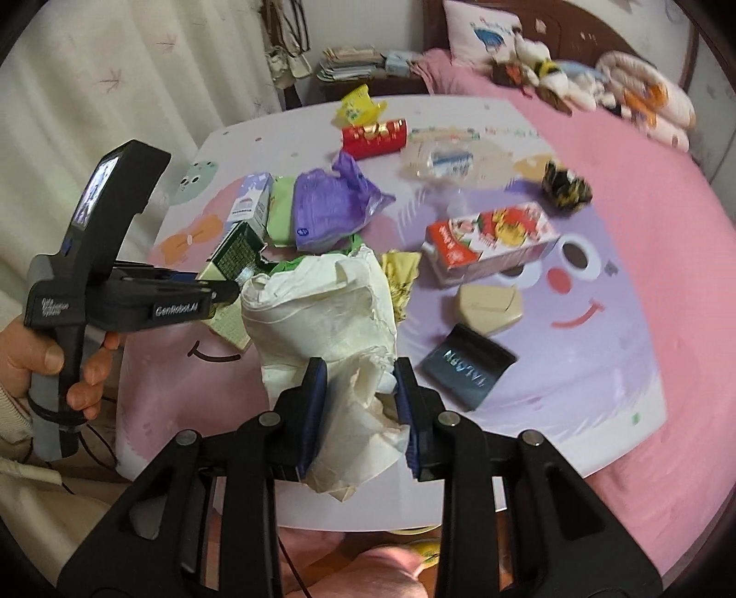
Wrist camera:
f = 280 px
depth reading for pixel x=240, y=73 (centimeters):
64.9
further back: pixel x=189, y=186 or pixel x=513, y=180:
pixel x=189, y=186
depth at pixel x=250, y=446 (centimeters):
6.2
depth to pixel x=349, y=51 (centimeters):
98.5
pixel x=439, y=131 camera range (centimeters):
39.8
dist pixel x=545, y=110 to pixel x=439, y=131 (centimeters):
78.7
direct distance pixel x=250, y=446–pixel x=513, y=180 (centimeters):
41.1
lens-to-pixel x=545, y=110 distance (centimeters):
74.5
